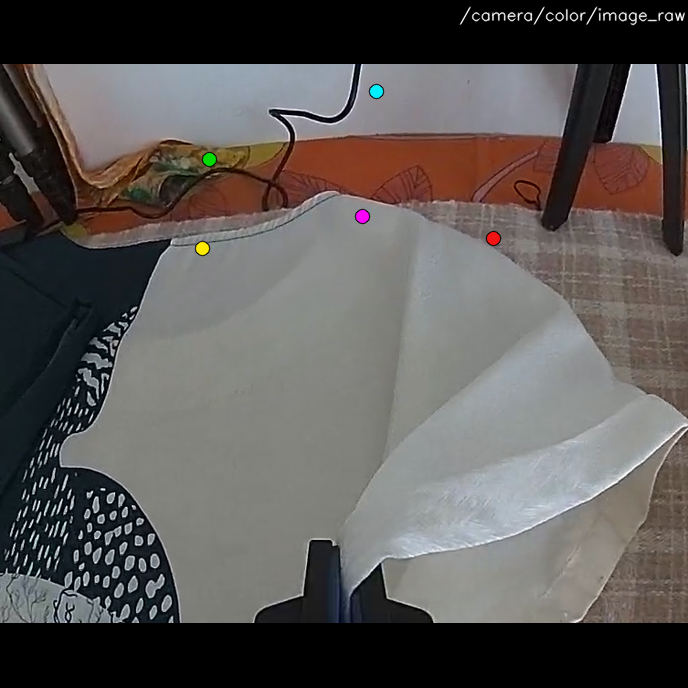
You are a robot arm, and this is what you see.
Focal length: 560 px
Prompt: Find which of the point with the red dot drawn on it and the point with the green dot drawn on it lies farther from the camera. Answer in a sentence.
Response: That would be the point with the green dot drawn on it.

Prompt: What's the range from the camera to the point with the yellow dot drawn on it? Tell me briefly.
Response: Approximately 33.9 cm.

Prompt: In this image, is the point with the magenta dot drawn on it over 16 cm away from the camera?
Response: Yes

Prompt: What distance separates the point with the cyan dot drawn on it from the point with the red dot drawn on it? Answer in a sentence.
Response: It comes to 13.8 cm.

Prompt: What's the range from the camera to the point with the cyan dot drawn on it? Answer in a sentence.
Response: It's 35.2 cm away.

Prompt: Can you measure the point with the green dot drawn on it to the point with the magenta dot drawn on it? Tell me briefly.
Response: About 14.8 cm, straight-line.

